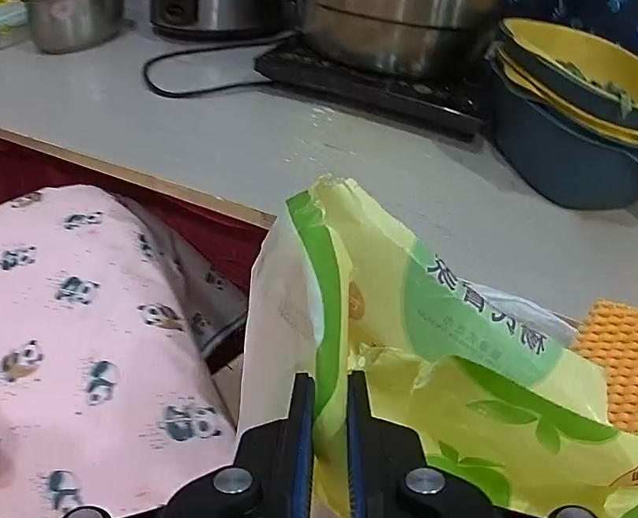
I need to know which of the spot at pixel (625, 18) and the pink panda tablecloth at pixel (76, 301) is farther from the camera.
The spot at pixel (625, 18) is further.
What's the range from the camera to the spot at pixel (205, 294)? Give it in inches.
Maybe 24 inches.
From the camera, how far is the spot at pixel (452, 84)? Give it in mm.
The depth is 536 millimetres.
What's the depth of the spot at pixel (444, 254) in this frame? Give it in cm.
Close to 38 centimetres.
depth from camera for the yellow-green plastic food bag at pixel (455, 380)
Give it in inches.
Its depth is about 5 inches.
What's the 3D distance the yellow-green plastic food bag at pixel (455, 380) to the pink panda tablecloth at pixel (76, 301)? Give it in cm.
Around 31 centimetres, point to point.
